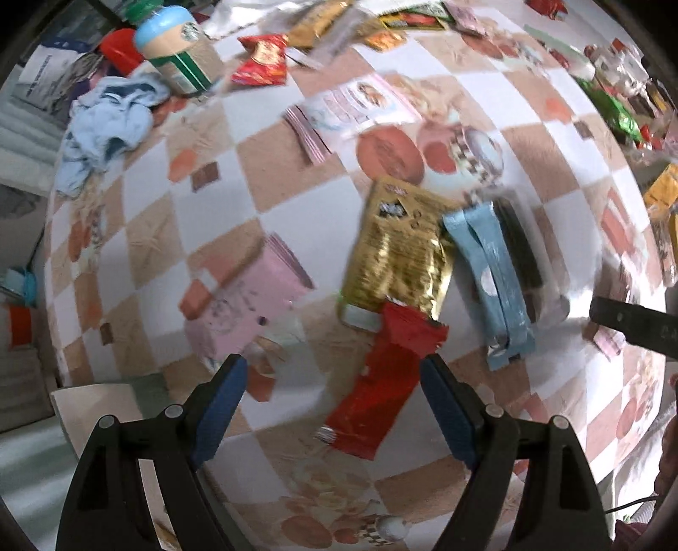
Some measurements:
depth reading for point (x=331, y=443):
123 mm
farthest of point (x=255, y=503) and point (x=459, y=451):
Point (x=255, y=503)
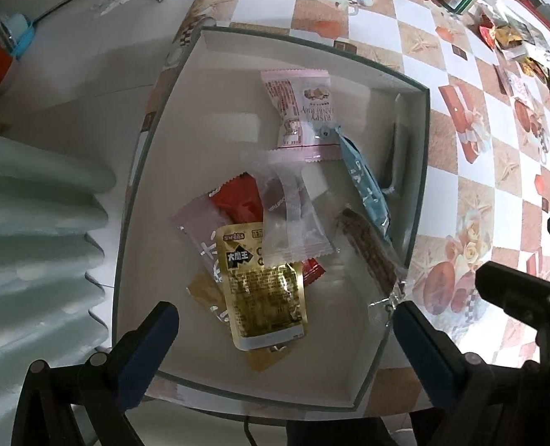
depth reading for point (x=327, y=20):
188 mm
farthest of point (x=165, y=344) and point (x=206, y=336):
Point (x=206, y=336)
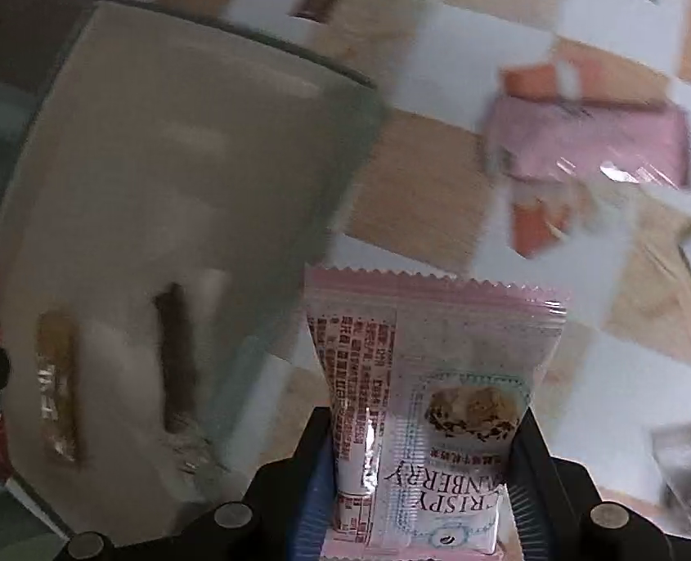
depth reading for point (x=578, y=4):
176 mm
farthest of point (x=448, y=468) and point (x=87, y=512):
Point (x=87, y=512)
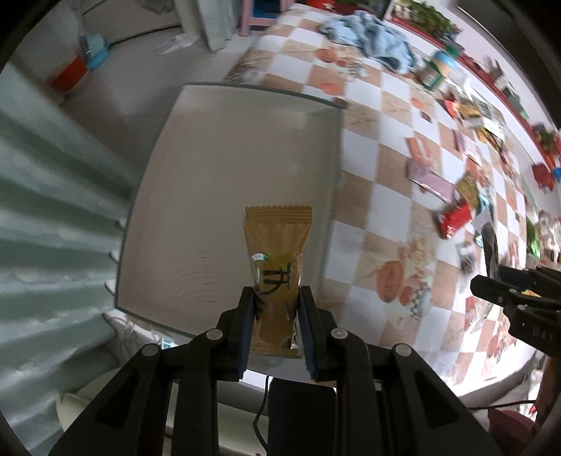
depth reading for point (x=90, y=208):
469 mm
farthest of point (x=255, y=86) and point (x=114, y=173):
Point (x=114, y=173)
